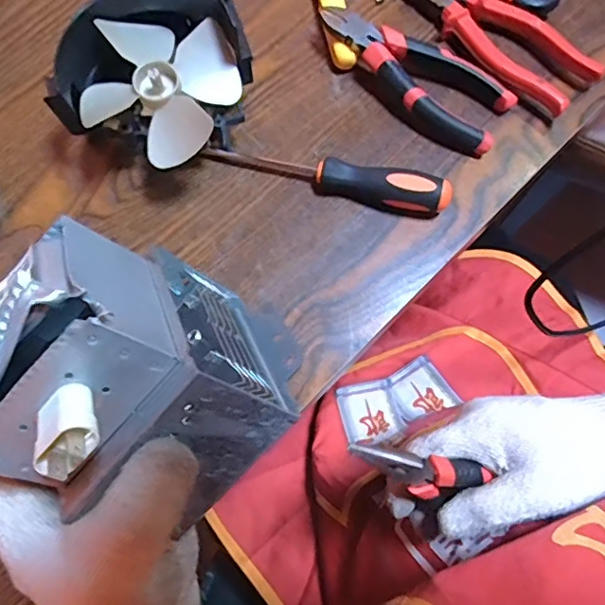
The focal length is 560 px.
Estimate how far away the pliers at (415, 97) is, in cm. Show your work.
Opposite edges: (344, 10), (471, 157)
Real span across the view ~ 14.9 cm
Span in pixels = sqrt((471 - 344)**2 + (157 - 10)**2) = 194 px
Depth = focal length * real span / span in pixels = 560 * 14.9 / 194 = 43.0 cm
